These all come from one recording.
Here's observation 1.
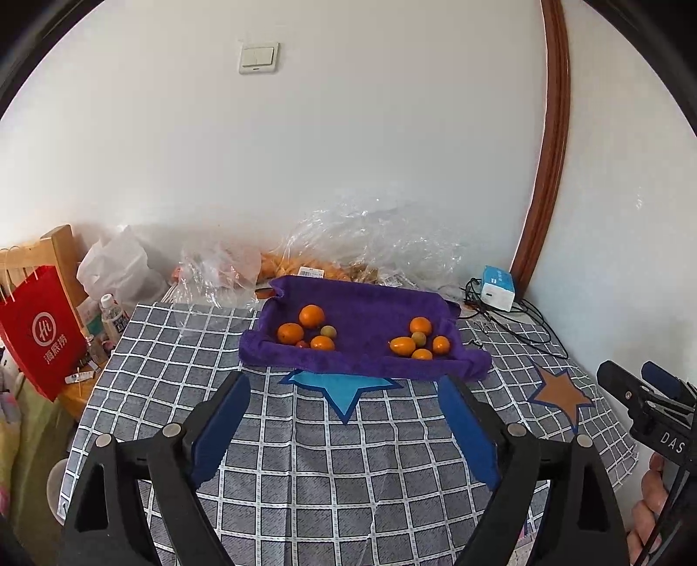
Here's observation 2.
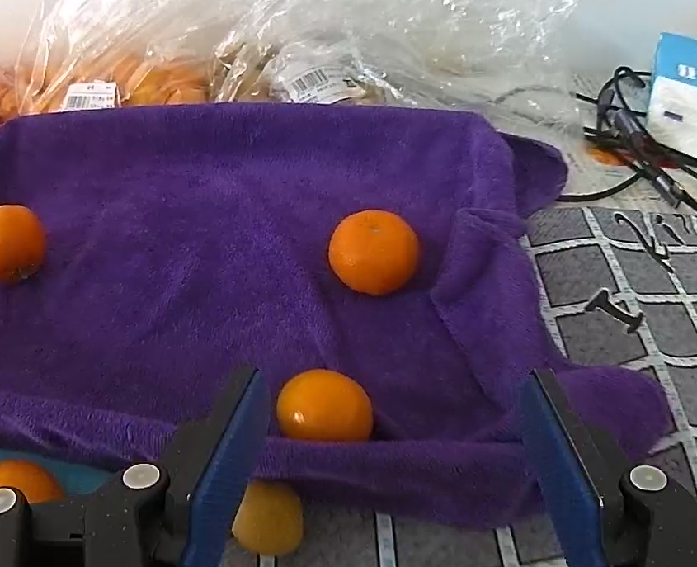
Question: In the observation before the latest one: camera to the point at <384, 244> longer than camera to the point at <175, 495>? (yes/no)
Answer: yes

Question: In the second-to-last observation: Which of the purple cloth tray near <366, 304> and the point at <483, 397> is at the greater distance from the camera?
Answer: Farther: the purple cloth tray near <366, 304>

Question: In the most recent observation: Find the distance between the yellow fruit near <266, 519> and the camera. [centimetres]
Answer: Somewhere near 15.3 cm.

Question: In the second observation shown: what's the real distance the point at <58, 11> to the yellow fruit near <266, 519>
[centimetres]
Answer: My estimate is 39.7 cm.

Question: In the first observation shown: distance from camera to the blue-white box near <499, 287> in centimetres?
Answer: The camera is 58.2 cm from the blue-white box near <499, 287>.

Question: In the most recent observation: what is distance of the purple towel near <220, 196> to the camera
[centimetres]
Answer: I'd estimate 28.1 cm.

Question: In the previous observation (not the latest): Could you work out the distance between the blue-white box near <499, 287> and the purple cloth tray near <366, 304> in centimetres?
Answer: ~34.3 cm

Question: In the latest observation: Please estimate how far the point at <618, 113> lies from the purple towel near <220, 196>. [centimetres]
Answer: That's roughly 27.6 cm.

